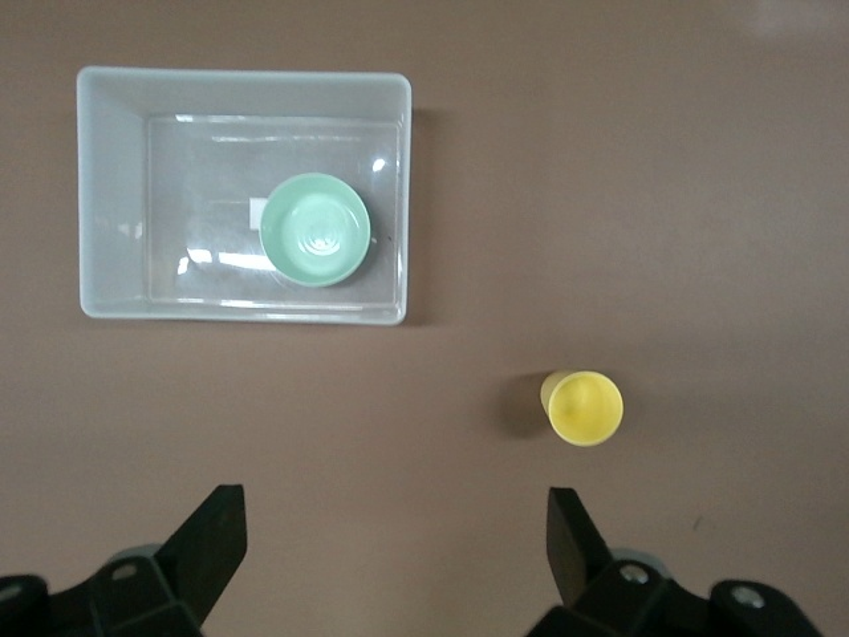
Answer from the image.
Physically speaking, which is wider, the mint-green bowl seen at <313, 226> or the yellow cup?
A) the mint-green bowl
B) the yellow cup
A
Left or right: in which direction does the small white label need to move to be horizontally centred, with the camera kept still?
A) left
B) right
B
Choose down or up: on screen, which way is the yellow cup from the small white label?
A) down
B) up
A
Quick one: in the image, is the small white label right of the yellow cup or left of it?
A) right
B) left
B
Given that the mint-green bowl seen at <313, 226> won't move, must the yellow cup go left or right to reach it?
A) right
B) left
B
Vertically in the image, from the mint-green bowl seen at <313, 226> to the yellow cup: up or down?
A) up
B) down
B
